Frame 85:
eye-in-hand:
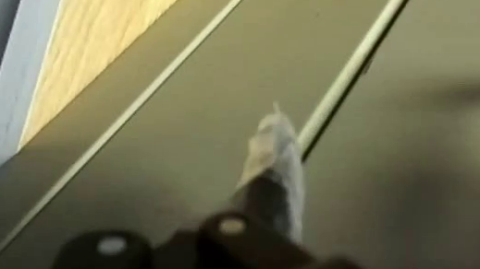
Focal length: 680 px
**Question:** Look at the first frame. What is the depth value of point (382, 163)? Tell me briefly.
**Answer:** Roughly 221 millimetres from the viewpoint.

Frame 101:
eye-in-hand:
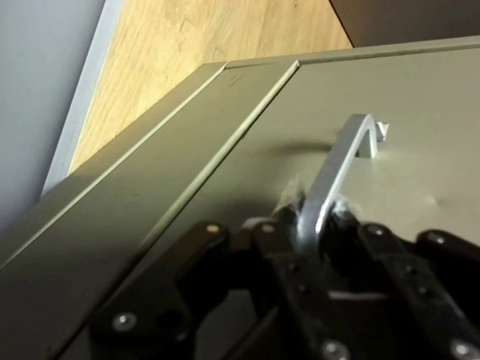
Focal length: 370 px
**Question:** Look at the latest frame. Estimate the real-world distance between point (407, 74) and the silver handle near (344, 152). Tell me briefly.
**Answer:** 150 millimetres or so.

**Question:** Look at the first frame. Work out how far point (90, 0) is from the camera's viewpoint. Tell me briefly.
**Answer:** Approximately 340 millimetres.

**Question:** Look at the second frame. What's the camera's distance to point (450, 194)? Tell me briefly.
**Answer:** Maybe 177 millimetres.

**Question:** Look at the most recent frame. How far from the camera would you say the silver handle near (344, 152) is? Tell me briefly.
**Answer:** Roughly 174 millimetres.

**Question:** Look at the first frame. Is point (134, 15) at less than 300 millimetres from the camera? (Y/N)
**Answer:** N

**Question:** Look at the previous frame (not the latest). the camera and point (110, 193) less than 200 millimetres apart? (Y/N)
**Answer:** N

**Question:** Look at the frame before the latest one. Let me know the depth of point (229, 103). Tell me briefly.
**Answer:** 279 millimetres, roughly.

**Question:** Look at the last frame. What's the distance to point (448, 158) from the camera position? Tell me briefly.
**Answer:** About 196 millimetres from the camera.

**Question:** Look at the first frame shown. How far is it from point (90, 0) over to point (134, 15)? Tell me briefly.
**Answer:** Roughly 28 millimetres.

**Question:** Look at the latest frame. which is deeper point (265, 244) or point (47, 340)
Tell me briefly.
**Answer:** That's point (47, 340).

